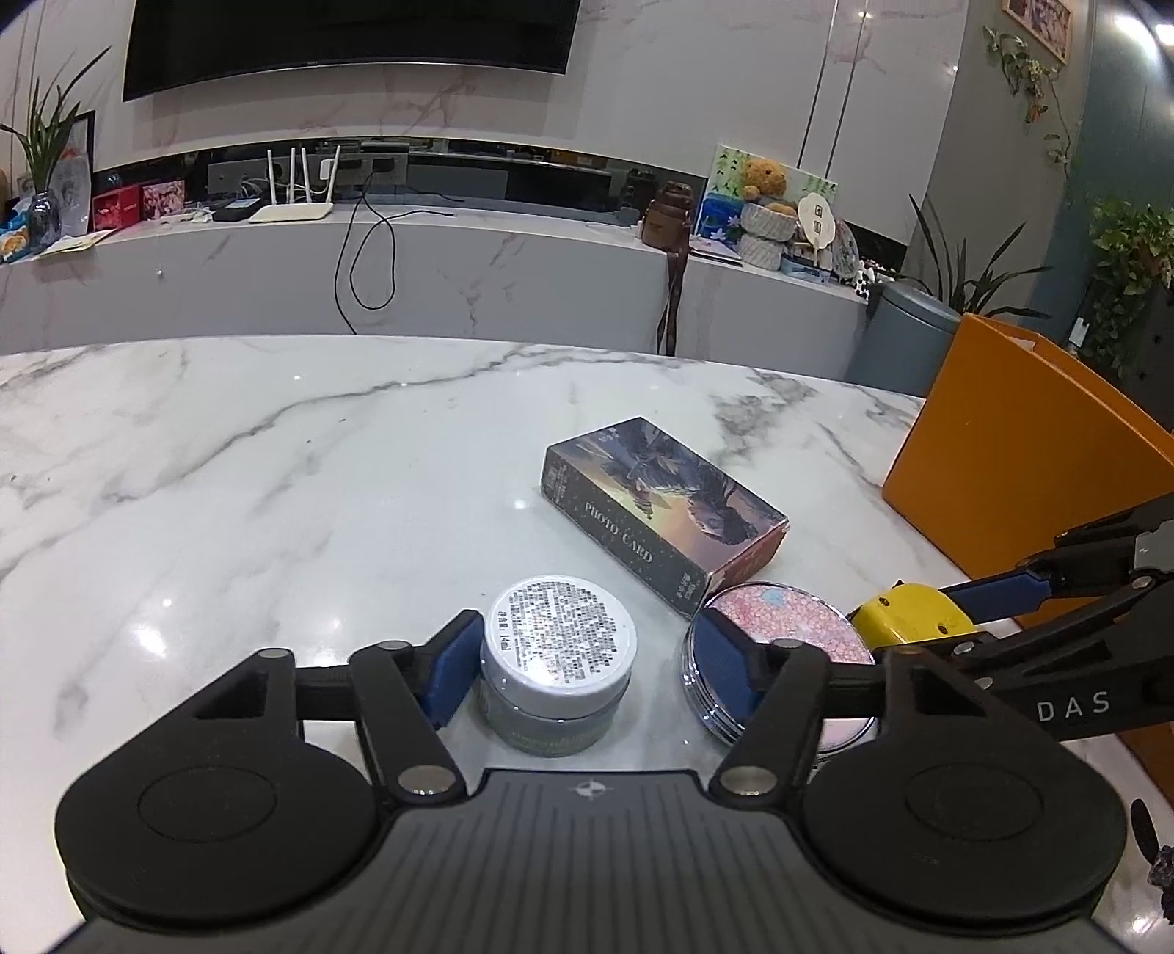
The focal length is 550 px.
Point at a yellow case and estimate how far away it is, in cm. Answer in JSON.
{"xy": [915, 610], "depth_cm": 18.2}
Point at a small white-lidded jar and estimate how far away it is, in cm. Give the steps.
Position in the image: (560, 641)
Endpoints: (480, 652), (630, 679)
Size in pixels = √((630 − 480)² + (679 − 652)²) = 152 px
True size ≈ 3.7 cm
Depth = focal length × true size ÷ size in pixels = 550 × 3.7 ÷ 152 = 13.4 cm
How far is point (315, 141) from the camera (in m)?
1.07
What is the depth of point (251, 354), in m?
0.29
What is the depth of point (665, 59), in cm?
107.0
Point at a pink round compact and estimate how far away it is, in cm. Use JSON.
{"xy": [768, 610], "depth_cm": 18.0}
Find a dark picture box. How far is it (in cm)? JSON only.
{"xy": [679, 521], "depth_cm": 19.8}
